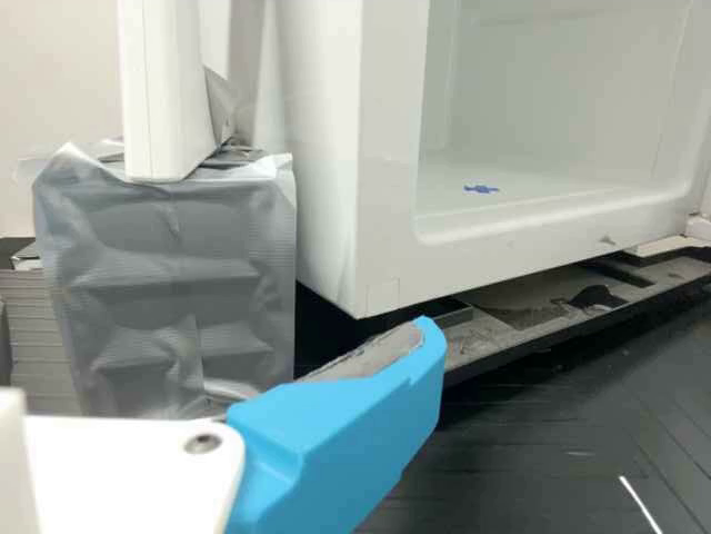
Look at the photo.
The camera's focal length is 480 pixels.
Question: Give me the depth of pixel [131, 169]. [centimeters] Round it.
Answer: 18 centimeters

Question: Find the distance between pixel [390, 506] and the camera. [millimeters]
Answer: 179 millimeters

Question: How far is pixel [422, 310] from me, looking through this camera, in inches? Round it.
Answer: 10 inches

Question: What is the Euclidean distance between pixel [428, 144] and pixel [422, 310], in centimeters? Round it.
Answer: 34 centimeters

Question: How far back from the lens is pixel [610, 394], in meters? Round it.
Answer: 0.24 meters

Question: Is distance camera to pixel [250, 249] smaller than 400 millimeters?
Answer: yes

